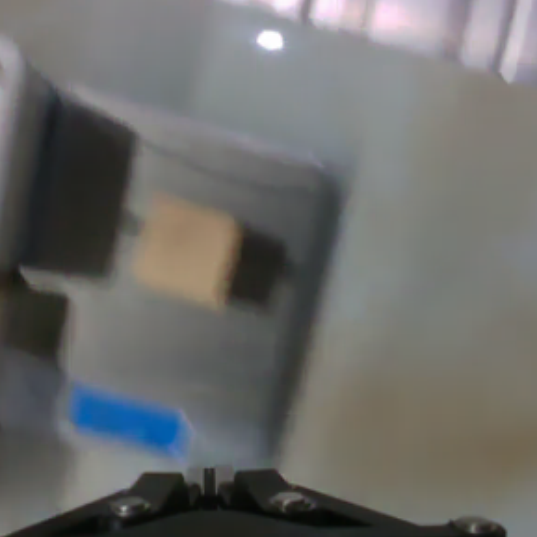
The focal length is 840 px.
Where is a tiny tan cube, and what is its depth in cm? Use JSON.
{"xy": [188, 253], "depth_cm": 28.2}
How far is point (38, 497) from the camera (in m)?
0.328
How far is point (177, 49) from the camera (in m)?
0.329
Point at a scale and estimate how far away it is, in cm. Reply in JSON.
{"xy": [264, 326], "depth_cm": 31.9}
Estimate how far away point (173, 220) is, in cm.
28.1
